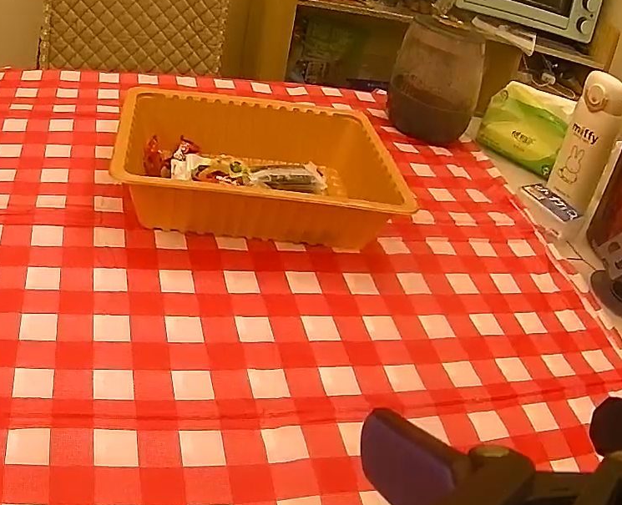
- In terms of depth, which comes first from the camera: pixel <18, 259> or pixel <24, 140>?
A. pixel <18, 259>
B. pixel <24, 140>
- A. pixel <18, 259>
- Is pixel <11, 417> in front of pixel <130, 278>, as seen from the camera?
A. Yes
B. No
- A. Yes
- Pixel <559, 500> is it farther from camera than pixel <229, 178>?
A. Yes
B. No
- B. No
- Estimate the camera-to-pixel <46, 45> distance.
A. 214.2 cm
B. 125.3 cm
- B. 125.3 cm
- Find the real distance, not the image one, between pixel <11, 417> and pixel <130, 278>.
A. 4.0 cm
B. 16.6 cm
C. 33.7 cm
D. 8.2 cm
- B. 16.6 cm
